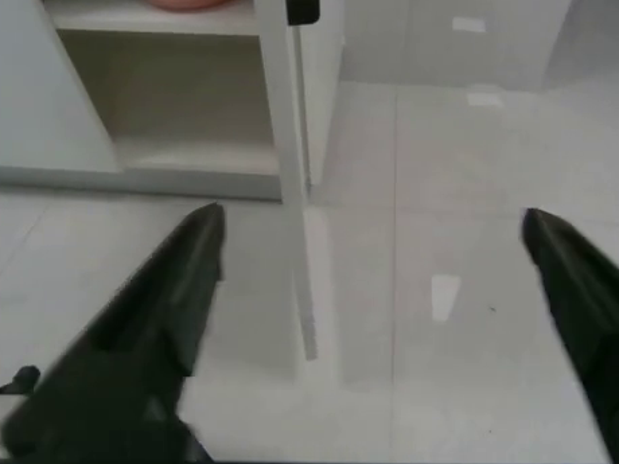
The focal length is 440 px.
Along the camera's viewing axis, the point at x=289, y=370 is 29.0 in out.
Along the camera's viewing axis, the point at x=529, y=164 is 40.1 in out.
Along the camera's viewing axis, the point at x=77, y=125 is 33.1 in out.
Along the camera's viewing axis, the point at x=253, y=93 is 39.0 in out.
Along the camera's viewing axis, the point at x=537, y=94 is 47.3 in out.
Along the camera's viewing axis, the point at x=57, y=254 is 36.3 in out.
